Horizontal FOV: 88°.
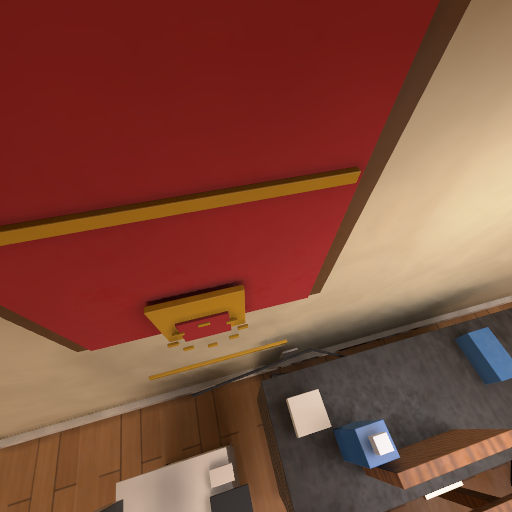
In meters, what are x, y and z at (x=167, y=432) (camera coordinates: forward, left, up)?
(1.808, 0.607, -1.211)

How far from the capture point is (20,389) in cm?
107.6

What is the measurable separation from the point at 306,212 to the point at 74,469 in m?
2.284

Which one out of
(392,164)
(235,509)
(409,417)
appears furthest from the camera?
(409,417)

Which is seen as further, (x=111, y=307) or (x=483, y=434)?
(x=483, y=434)

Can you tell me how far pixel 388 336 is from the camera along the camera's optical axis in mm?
2166

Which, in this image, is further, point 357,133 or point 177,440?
point 177,440

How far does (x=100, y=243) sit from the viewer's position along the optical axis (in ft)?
1.192

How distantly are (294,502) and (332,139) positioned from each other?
126.7 cm

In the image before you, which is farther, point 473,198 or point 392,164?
point 473,198

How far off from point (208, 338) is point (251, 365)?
0.879 metres

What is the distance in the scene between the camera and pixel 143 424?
6.006ft

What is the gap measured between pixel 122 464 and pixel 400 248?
2.097 m

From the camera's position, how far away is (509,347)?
52.47 inches

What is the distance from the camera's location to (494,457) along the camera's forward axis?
1.083 meters

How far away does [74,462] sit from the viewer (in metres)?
1.709

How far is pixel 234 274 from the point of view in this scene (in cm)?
53.1

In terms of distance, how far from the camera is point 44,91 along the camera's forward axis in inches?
8.29

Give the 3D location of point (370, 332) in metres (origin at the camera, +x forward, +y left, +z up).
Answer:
(2.084, -0.905, -0.605)

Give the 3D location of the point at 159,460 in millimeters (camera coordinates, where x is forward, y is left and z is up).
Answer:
(1724, 631, -1338)

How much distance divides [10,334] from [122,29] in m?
0.856

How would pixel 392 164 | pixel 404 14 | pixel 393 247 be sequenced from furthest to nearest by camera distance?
pixel 393 247 > pixel 392 164 > pixel 404 14

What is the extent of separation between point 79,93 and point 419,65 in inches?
13.88
